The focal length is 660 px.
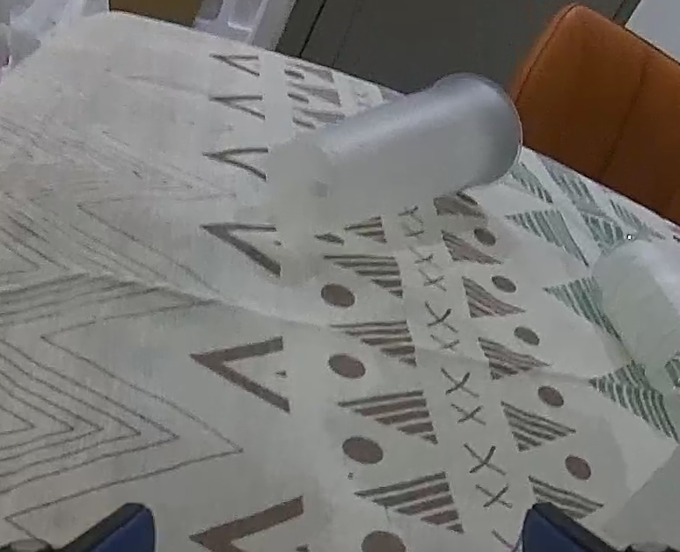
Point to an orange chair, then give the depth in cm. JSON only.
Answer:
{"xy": [632, 112], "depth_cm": 90.3}

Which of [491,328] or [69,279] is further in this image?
[491,328]

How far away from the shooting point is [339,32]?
5.662ft

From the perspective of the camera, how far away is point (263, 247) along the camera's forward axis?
0.33 metres

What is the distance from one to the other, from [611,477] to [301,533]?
0.602 feet

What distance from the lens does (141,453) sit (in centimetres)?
21.7

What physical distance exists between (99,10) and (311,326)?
1518 millimetres

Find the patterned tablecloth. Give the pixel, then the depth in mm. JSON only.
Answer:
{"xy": [41, 334], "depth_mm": 238}

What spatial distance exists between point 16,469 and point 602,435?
29.3cm

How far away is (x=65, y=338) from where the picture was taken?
24.1 cm

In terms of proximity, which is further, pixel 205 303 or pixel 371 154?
pixel 371 154

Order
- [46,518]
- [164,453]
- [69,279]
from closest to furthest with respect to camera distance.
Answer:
[46,518] → [164,453] → [69,279]

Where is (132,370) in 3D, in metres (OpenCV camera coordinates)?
(-0.081, 0.036, 0.244)

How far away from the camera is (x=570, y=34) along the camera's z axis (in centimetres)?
79.9

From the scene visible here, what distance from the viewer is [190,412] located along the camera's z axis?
0.24 meters

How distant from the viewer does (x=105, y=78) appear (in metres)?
0.41

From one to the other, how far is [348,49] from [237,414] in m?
1.66

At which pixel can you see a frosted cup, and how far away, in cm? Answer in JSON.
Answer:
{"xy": [394, 149], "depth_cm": 36.0}

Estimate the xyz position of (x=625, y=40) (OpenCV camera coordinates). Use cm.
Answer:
(41.2, -35.5, 85.2)

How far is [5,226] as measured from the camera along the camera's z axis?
0.27 meters
